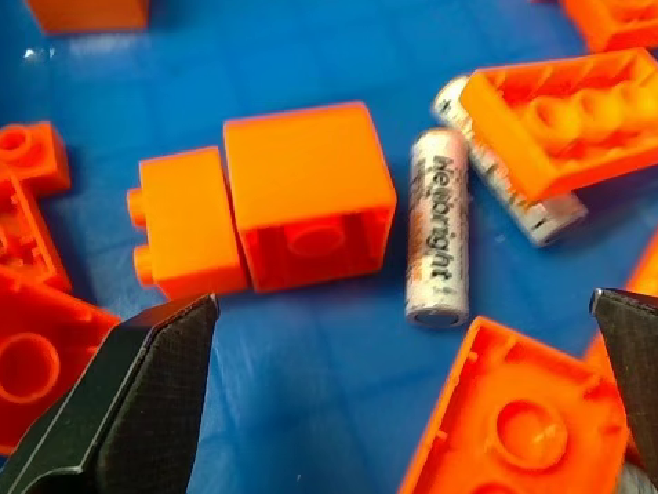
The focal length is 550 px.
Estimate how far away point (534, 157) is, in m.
0.12
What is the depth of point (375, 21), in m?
0.17
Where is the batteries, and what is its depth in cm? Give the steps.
Pixel: (439, 226)
Edge pixels: (409, 228), (468, 228)
Size in the image = 468 − 409 = 59 px
Real size ≈ 1.4 cm
Depth = focal length × real size ÷ size in the image = 550 × 1.4 ÷ 59 = 13.1 cm
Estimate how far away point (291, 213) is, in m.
0.11
